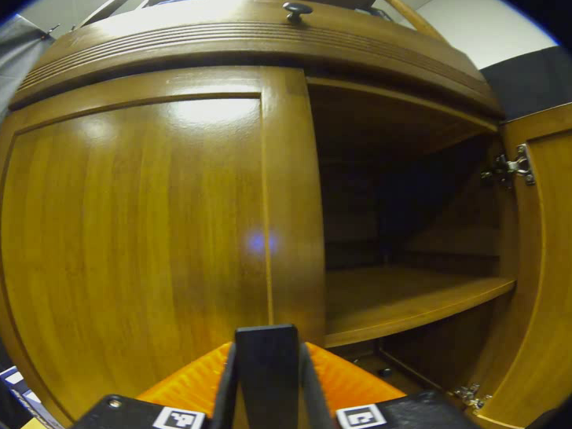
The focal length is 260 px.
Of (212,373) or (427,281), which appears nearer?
(212,373)

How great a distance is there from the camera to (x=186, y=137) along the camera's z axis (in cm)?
13.4

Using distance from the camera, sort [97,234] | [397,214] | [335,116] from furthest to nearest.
[397,214], [335,116], [97,234]

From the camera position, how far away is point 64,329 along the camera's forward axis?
0.100 meters

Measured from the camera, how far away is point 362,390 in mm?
71

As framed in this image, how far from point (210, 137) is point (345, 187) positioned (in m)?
0.422

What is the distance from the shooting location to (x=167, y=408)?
0.169ft

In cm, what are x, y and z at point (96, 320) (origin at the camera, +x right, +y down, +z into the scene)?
(-11.6, 7.2, 10.8)

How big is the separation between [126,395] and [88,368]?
0.113ft

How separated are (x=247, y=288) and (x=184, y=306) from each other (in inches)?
1.49

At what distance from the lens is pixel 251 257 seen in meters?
0.134

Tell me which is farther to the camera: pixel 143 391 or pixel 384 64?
pixel 384 64

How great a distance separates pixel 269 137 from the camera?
0.469 ft

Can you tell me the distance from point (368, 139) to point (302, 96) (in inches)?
6.93

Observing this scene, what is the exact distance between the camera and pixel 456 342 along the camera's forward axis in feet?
0.932

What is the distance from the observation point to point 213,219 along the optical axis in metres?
0.132

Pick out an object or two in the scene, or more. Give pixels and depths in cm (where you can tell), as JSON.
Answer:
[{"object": "smooth wooden shelf", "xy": [408, 301], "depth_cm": 21.9}, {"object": "round knob", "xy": [297, 9]}, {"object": "metal hinge", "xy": [515, 167]}, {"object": "shoe cabinet", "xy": [266, 34]}]

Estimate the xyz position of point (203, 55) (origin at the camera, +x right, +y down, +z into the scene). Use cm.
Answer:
(-5.4, -13.0, 13.7)
